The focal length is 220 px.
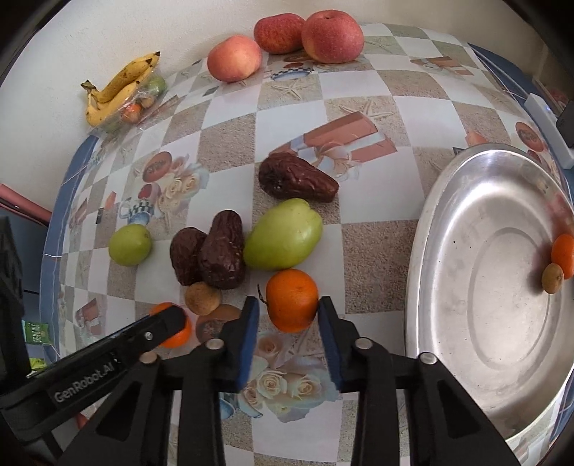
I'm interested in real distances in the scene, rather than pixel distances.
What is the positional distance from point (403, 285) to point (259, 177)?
122mm

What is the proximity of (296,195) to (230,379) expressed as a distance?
117 millimetres

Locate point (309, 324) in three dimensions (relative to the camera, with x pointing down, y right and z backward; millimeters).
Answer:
(44, 13, -119)

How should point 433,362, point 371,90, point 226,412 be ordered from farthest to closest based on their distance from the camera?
point 371,90, point 226,412, point 433,362

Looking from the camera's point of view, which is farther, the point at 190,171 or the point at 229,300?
the point at 190,171

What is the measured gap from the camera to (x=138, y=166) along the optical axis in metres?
0.235

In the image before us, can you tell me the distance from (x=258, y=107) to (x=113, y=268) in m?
0.248

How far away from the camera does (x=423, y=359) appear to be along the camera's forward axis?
0.208ft

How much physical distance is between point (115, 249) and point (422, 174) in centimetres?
27.5

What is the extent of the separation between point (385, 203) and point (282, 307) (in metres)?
0.101

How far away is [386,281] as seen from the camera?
0.133m

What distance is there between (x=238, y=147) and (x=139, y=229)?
122 millimetres

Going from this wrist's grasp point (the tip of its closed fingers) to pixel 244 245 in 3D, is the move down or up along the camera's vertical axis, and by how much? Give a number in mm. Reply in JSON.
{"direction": "up", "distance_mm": 37}

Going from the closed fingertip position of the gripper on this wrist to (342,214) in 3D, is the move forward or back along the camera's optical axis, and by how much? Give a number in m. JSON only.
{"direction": "forward", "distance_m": 0.022}

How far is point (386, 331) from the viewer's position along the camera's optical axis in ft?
0.409

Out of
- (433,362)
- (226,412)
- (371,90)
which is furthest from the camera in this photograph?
(371,90)

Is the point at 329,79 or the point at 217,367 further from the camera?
the point at 329,79

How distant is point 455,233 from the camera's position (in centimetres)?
12.4

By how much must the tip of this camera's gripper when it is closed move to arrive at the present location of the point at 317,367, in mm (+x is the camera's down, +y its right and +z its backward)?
(44, 20, 0)

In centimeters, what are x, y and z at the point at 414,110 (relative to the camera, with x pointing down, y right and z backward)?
(-12.4, 11.7, -14.7)

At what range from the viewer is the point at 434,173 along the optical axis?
0.138 metres

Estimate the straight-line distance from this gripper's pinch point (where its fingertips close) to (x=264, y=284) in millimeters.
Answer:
31

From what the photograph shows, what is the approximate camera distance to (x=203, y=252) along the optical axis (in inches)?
5.16

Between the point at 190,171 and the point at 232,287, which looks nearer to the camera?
the point at 232,287

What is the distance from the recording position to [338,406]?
118 millimetres

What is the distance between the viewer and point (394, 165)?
147mm

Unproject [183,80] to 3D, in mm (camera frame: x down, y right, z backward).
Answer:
(-306, -188, -286)
